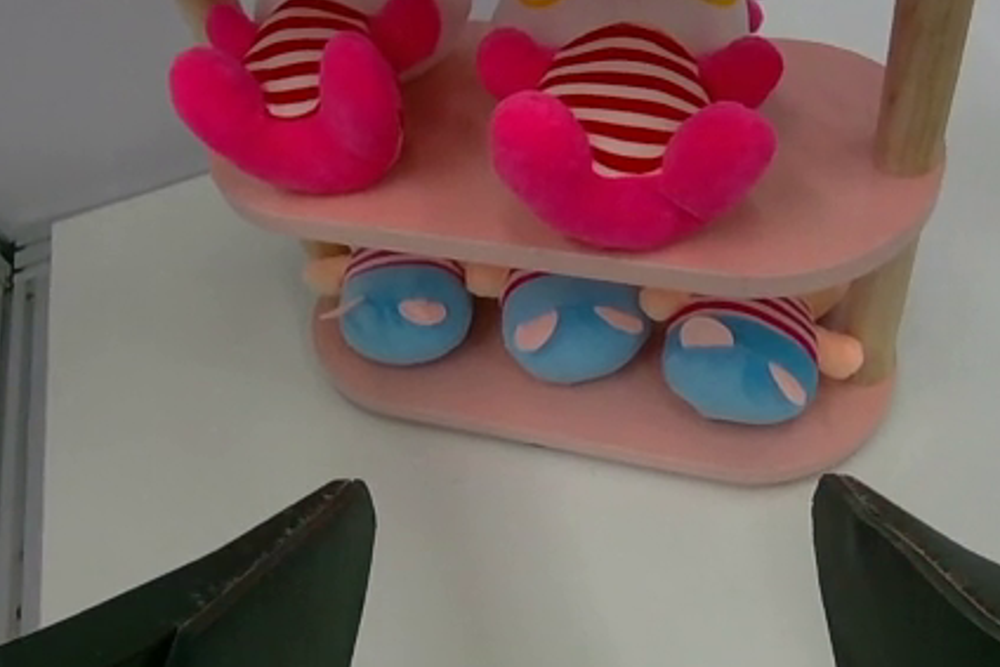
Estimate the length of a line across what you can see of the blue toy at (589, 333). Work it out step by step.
True span ≈ 8.4 cm
Edge pixels: (503, 322), (644, 340)
Span in the image = √((644 − 503)² + (340 − 322)²) = 142 px
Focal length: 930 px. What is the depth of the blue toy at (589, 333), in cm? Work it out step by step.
Distance from the camera = focal length × true span / span in the image = 930 × 8.4 / 142 = 55.0 cm
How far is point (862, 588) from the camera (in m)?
0.122
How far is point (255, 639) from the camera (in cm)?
10.0
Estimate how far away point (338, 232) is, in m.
0.462
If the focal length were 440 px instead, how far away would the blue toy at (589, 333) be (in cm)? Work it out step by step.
Distance from the camera = focal length × true span / span in the image = 440 × 8.4 / 142 = 26.0 cm
